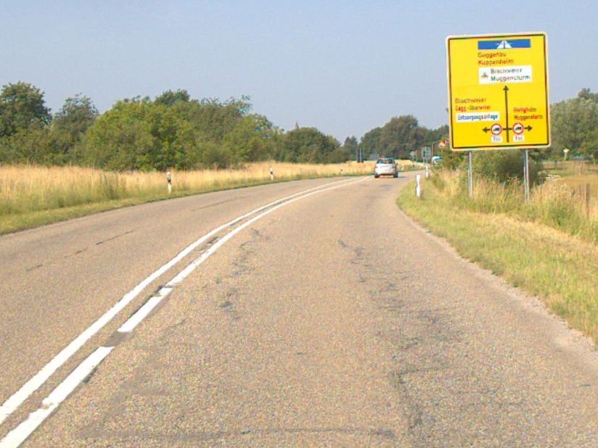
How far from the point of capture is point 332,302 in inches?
482

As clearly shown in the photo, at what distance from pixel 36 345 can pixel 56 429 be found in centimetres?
304

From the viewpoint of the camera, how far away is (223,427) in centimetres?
670

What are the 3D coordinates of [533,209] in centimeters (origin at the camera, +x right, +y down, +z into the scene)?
(659, -41, 3297)

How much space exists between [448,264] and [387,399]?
29.7 feet

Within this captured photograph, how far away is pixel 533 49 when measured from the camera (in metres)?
36.2

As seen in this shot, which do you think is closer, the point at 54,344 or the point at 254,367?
the point at 254,367

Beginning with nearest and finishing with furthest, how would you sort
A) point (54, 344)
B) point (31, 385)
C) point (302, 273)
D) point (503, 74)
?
1. point (31, 385)
2. point (54, 344)
3. point (302, 273)
4. point (503, 74)

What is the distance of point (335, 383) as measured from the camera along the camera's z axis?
7.97m

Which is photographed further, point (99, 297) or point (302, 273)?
point (302, 273)

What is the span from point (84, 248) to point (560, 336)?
11293 millimetres

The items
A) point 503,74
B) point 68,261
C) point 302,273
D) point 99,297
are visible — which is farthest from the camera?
point 503,74

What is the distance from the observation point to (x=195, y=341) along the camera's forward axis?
9.84 meters

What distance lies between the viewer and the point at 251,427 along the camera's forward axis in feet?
22.1

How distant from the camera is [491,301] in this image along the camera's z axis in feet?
40.3

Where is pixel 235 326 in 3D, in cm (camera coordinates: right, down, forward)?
(-57, 88, 1063)

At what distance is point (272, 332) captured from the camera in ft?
33.9

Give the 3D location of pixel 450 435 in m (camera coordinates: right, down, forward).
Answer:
(0.85, 1.13, 6.62)

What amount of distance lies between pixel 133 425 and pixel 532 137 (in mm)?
30887

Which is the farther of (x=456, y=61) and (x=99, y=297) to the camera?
(x=456, y=61)

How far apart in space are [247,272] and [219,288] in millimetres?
1888

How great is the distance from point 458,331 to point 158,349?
105 inches

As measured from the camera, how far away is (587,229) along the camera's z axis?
2908 centimetres
